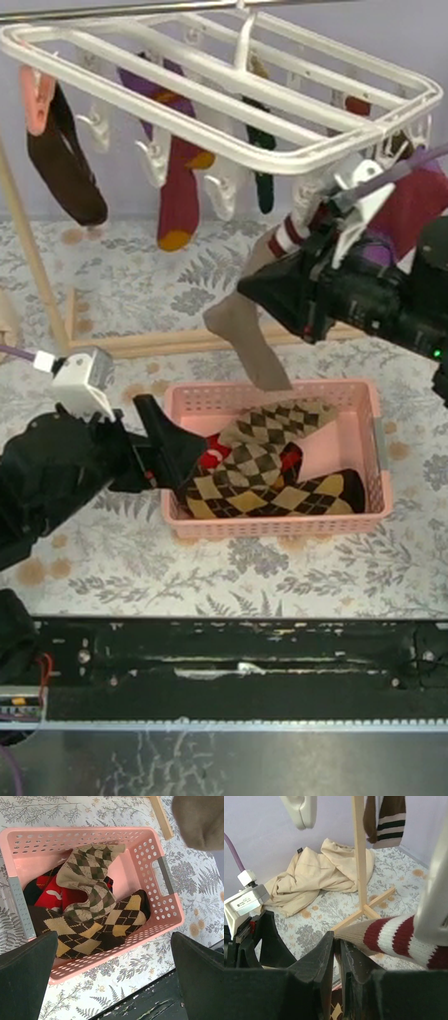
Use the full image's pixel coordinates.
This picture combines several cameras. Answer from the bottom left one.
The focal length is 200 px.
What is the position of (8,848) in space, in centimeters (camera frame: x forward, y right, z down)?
(25.4, -12.9, -7.5)

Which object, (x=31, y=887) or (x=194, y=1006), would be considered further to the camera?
(x=31, y=887)

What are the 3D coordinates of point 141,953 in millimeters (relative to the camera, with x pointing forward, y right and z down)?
(436, 64, 99)

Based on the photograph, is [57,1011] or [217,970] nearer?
[217,970]

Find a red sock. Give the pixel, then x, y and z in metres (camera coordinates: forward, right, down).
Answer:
(54, 896), at (0.331, -0.094, -0.019)

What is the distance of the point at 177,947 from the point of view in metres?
0.136

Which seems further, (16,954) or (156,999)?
(156,999)

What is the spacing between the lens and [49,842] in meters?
0.323

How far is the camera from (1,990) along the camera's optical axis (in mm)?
79

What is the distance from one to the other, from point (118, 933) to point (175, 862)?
0.298 m

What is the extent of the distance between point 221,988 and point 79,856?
0.322m

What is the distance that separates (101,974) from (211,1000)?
0.310 meters

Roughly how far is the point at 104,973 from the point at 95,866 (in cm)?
20.1

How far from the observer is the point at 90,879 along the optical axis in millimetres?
344

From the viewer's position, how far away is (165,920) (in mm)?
434

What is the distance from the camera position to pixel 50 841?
12.61 inches

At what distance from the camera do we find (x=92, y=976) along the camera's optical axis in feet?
1.204

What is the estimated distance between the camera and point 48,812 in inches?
15.28
